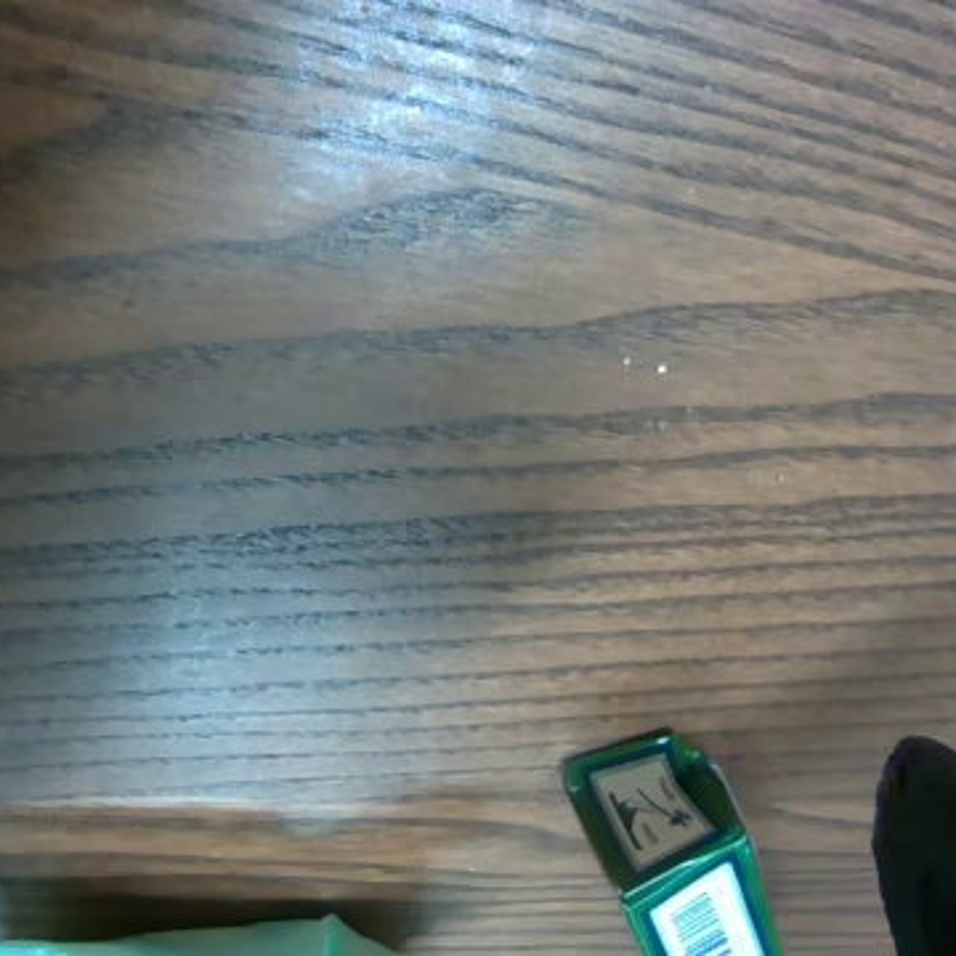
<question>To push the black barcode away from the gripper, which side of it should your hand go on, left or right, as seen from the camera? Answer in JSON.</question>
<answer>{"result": "left"}</answer>
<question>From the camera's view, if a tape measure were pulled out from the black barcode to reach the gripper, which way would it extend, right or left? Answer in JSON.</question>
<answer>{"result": "left"}</answer>
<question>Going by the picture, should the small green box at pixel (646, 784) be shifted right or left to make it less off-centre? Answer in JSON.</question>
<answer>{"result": "left"}</answer>
